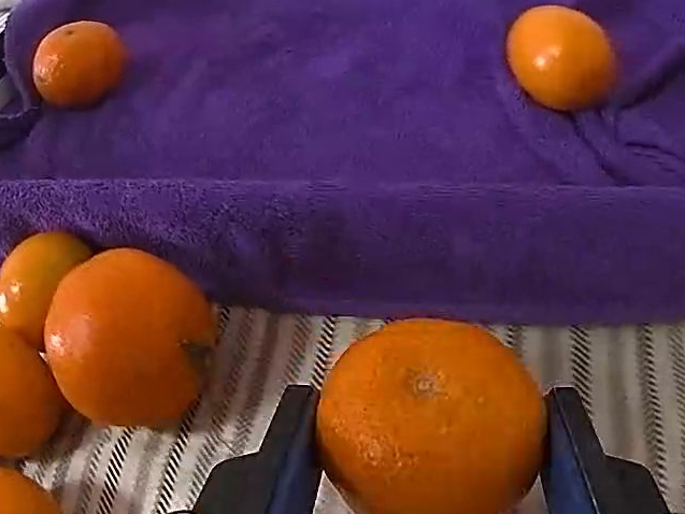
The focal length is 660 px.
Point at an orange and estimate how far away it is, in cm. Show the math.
Pixel: (427, 409)
Edge pixels: (317, 410), (542, 447)
Apparent size = √((542 - 317)² + (447 - 410)²) = 228 px
True size ≈ 3.8 cm
Depth = focal length × true size / apparent size = 660 × 3.8 / 228 = 11.0 cm
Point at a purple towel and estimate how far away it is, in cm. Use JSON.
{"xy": [319, 132], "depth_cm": 21.7}
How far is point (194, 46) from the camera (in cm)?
27.1
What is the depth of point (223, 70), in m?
0.254
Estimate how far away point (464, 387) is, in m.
0.105
